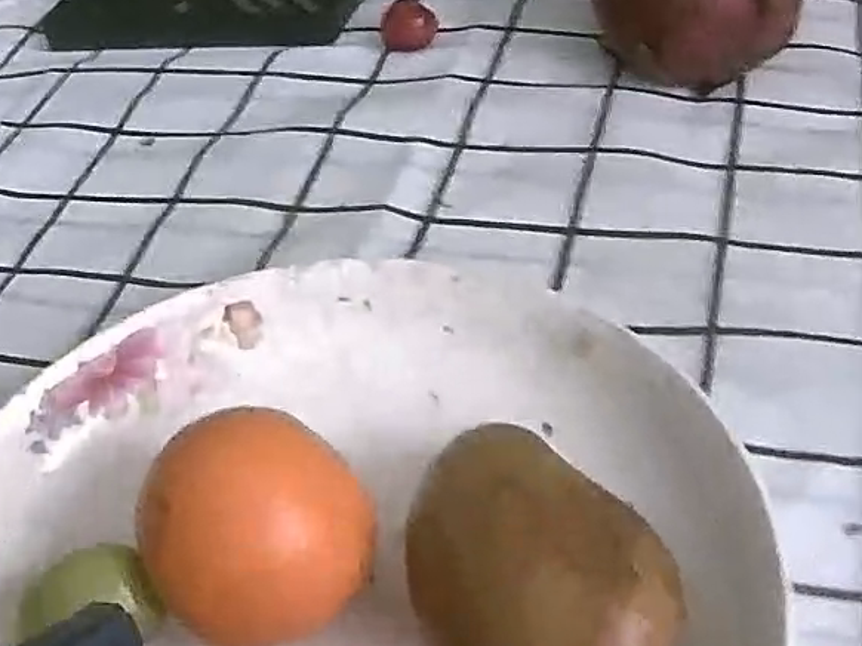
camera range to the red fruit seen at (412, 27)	0.418 m
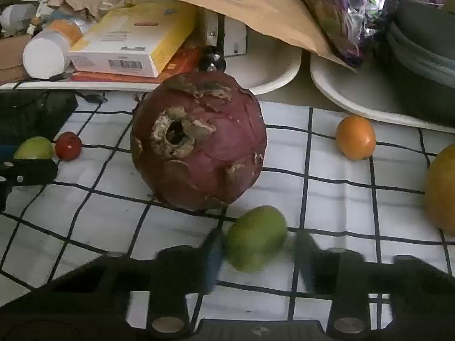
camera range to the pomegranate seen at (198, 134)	0.134 m
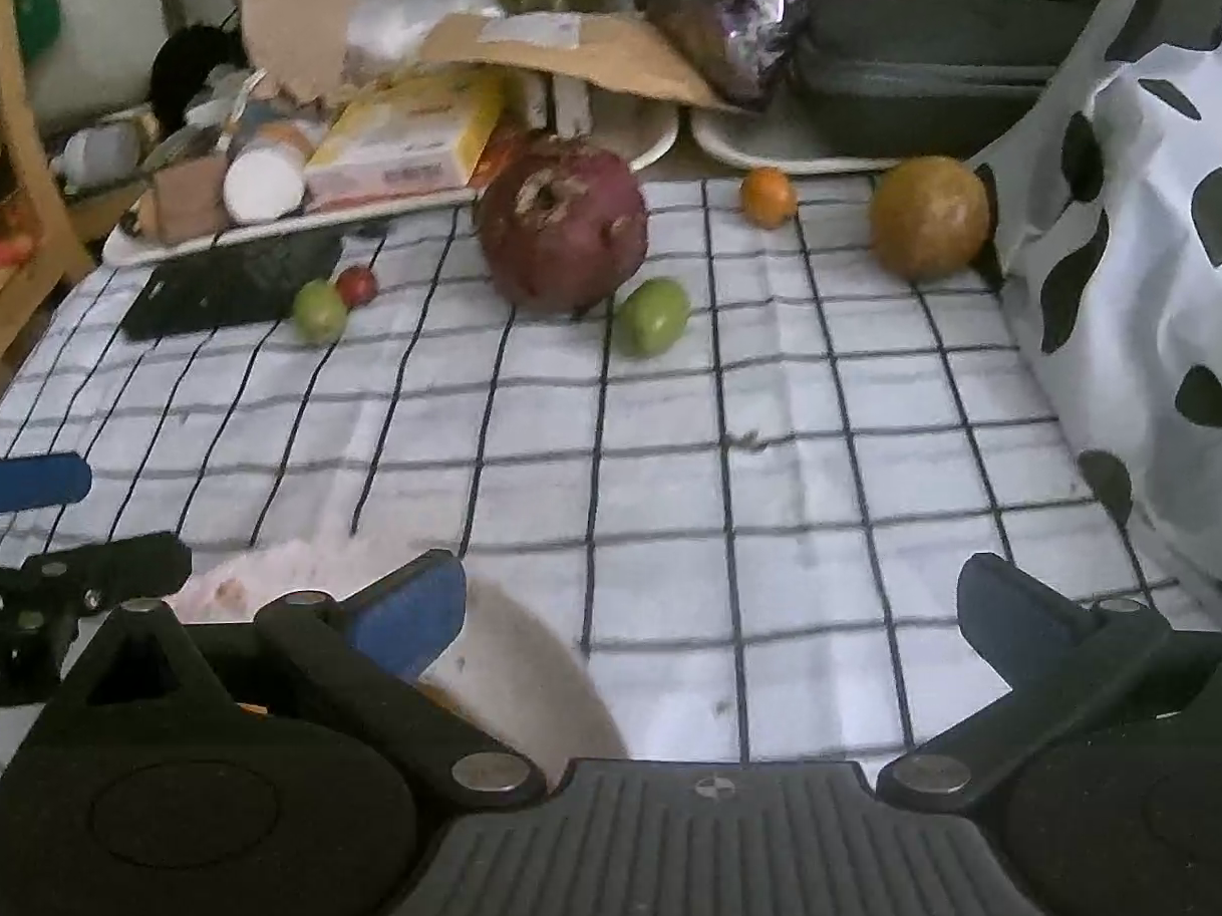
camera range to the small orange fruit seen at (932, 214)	0.309 m
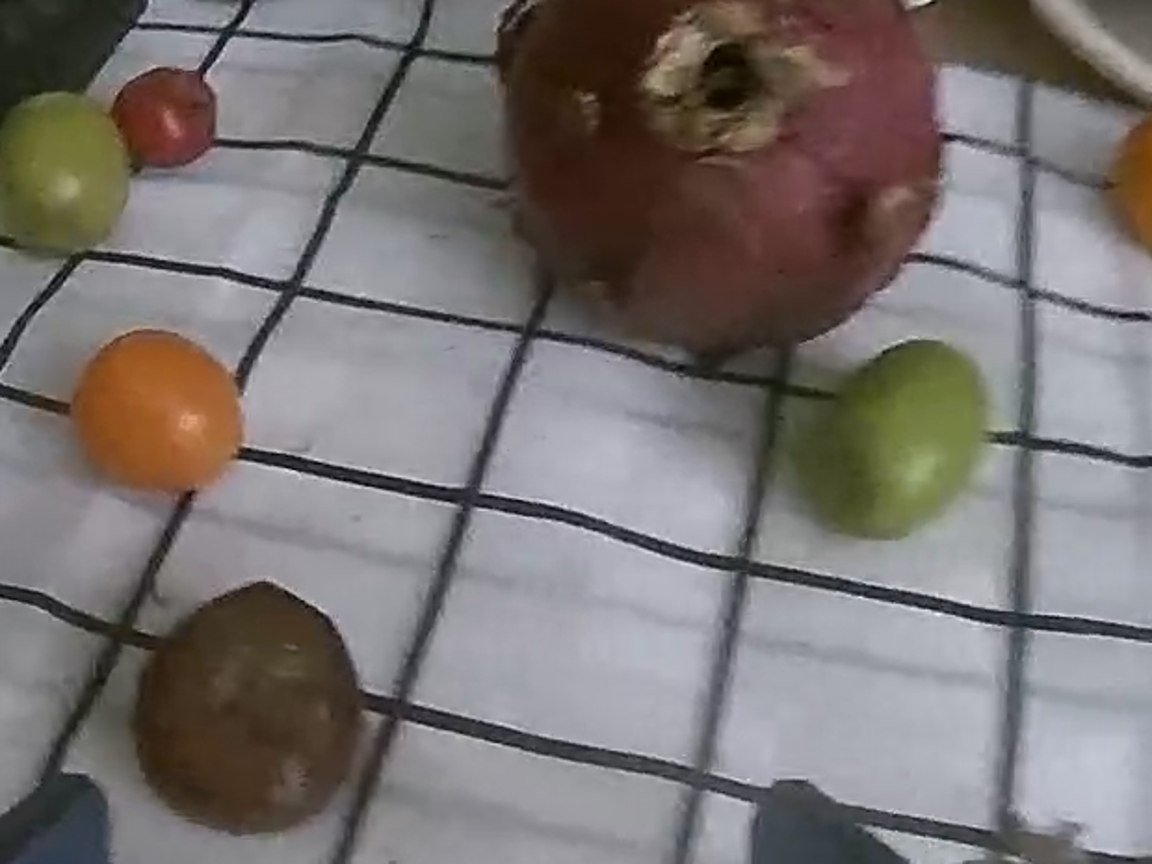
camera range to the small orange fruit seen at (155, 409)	0.221 m
